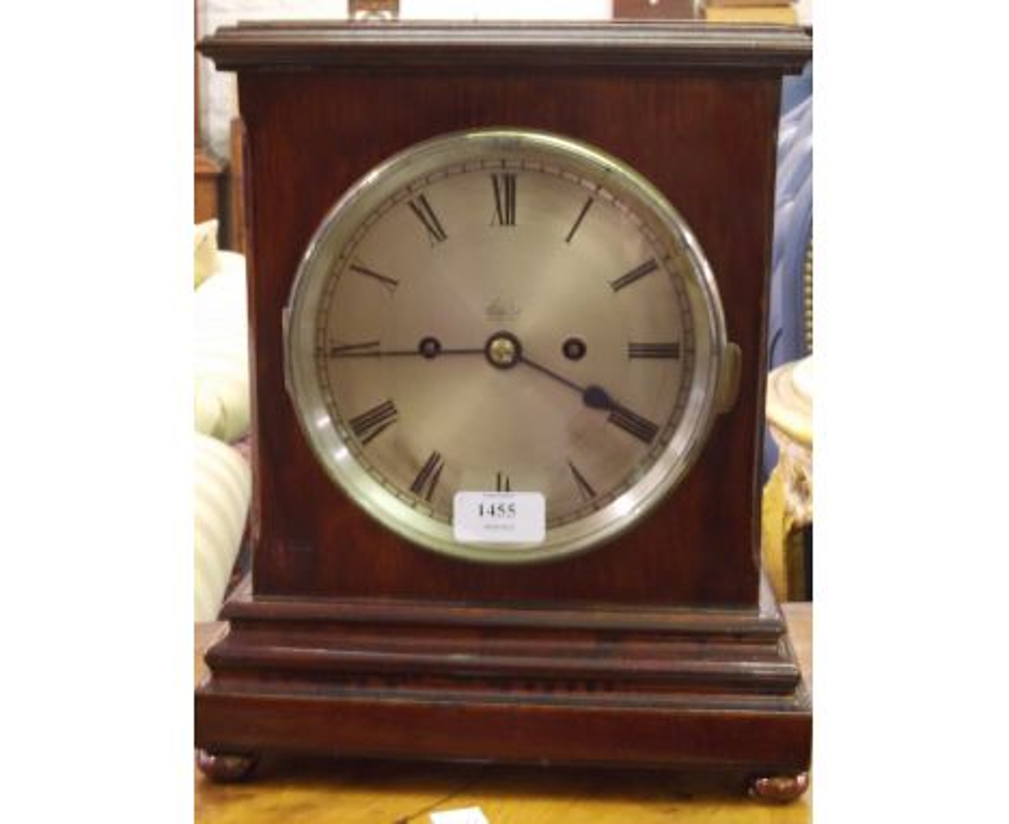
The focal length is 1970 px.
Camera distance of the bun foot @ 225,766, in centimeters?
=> 97.6
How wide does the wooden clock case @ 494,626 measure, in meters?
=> 0.245
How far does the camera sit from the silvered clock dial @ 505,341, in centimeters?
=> 95.2
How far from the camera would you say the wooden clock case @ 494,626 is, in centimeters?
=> 95.9
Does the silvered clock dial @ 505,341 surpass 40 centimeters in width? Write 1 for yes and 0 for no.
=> 0
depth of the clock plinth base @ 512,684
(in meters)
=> 0.958
